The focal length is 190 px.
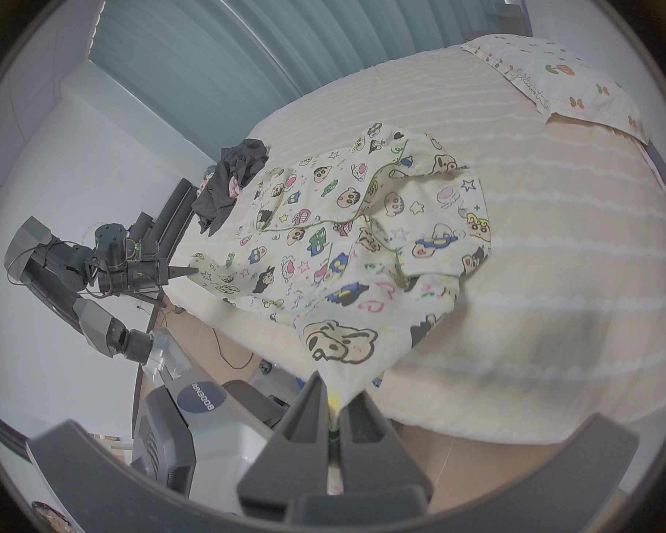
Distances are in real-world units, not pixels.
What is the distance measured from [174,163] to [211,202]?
2.117 metres

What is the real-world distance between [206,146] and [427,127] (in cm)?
274.5

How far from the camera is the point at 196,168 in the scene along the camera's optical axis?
6.529 feet

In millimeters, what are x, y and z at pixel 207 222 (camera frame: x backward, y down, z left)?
(-701, -191, 530)

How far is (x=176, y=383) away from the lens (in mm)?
244

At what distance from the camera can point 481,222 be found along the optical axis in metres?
0.218

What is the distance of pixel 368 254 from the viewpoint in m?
0.251

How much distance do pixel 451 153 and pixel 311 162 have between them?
1.063 feet

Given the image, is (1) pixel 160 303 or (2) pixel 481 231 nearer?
(2) pixel 481 231

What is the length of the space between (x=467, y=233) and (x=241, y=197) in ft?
2.397

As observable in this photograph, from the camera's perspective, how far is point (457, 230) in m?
0.230

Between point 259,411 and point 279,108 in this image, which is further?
point 279,108

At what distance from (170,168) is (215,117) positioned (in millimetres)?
864

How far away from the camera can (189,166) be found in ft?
6.257

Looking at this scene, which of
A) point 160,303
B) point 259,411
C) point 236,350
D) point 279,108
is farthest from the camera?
point 160,303

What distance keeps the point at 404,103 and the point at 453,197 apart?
15.89 inches

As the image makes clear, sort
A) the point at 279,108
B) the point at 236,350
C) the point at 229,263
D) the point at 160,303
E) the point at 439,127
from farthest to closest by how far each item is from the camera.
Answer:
1. the point at 160,303
2. the point at 279,108
3. the point at 236,350
4. the point at 229,263
5. the point at 439,127

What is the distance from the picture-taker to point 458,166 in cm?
23.8

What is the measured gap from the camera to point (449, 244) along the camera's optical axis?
0.205m

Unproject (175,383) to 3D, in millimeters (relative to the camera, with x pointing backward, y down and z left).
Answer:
(-242, 210, 283)

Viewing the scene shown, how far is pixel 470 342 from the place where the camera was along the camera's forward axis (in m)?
0.174

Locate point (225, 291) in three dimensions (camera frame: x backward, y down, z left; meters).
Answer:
(-0.380, 0.054, 0.236)

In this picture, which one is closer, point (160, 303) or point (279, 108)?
point (279, 108)
